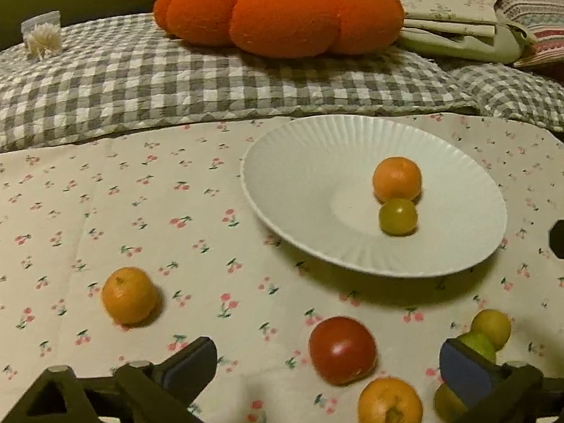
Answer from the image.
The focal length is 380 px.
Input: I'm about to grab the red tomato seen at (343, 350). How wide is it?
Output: Around 3.5 cm.
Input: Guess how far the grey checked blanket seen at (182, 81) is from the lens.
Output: Around 37.4 cm.
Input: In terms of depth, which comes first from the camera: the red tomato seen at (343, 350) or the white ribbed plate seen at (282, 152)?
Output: The red tomato.
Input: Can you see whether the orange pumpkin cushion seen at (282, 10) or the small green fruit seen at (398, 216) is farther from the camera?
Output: The orange pumpkin cushion.
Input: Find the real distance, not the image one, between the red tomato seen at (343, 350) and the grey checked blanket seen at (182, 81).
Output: Around 35.3 cm.
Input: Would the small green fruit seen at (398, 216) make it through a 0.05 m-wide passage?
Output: Yes.
